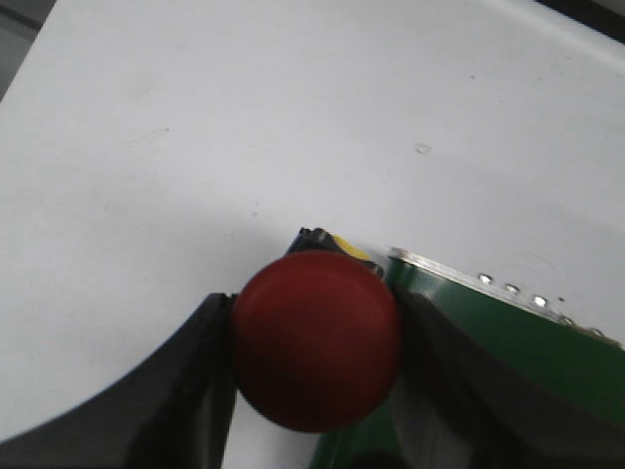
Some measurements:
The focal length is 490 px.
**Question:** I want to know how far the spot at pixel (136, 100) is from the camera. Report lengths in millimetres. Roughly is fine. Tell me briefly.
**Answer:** The camera is 286 mm from the spot at pixel (136, 100).

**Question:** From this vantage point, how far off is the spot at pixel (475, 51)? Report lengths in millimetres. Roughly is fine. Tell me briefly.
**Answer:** Maybe 306 mm.

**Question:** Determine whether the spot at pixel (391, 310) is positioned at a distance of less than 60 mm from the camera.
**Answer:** nope

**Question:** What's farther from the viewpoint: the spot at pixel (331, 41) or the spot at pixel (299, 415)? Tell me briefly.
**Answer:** That would be the spot at pixel (331, 41).

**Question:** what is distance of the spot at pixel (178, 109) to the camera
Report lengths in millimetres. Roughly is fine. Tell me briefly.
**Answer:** It's 288 mm away.

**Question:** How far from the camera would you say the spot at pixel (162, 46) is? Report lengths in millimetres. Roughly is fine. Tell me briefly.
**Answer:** Roughly 289 mm.

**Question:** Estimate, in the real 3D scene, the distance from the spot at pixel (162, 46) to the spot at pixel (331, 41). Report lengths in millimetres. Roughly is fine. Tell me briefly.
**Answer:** Close to 102 mm.

